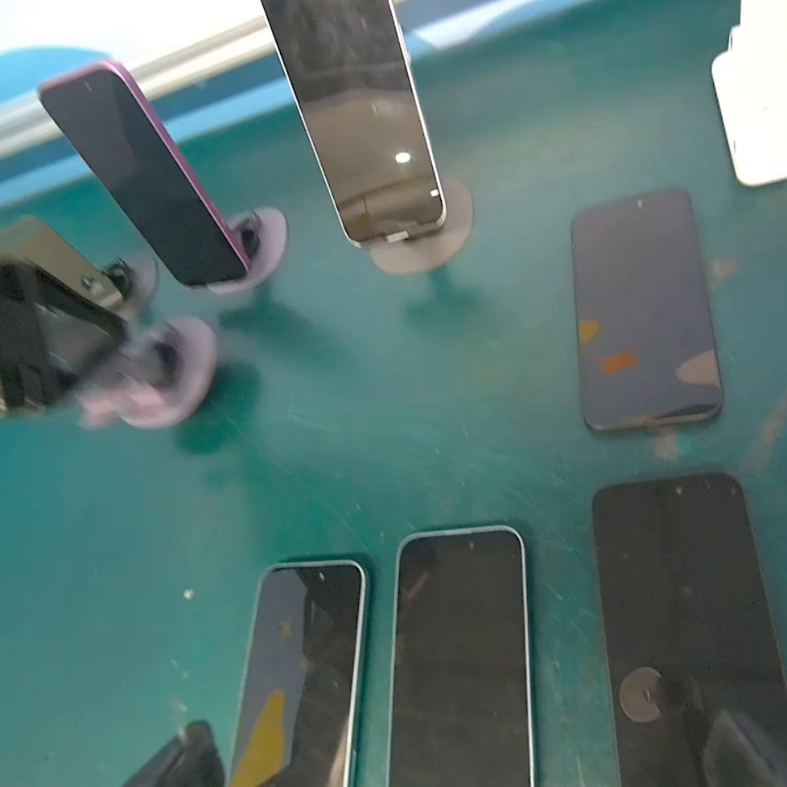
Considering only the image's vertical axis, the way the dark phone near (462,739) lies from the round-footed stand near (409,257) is down.
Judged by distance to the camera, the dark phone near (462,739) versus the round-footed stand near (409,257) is closer.
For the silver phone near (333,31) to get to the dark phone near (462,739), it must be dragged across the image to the right.
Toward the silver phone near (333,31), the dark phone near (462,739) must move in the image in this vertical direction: up.
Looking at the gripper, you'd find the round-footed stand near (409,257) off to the left in this shot.
